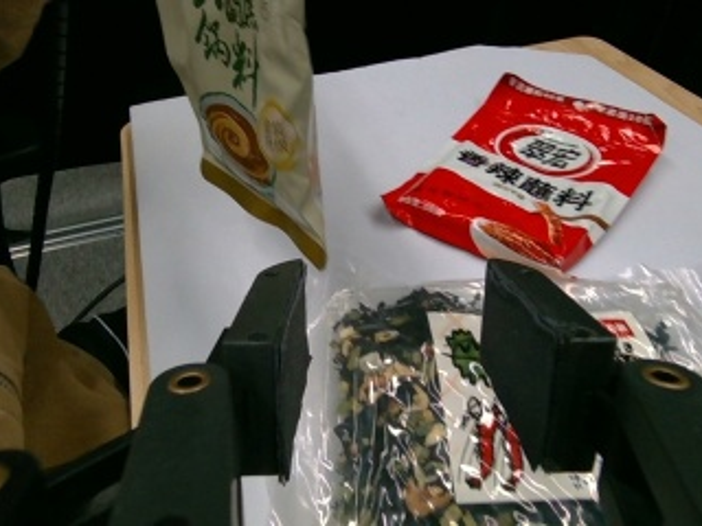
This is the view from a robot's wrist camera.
- bag position in the image: x=406, y=437
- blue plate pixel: no blue plate in this image
- the spot at x=268, y=53 camera depth: 19.5cm
- nearer item, the spot at x=257, y=204 vs the spot at x=71, y=294: the spot at x=257, y=204
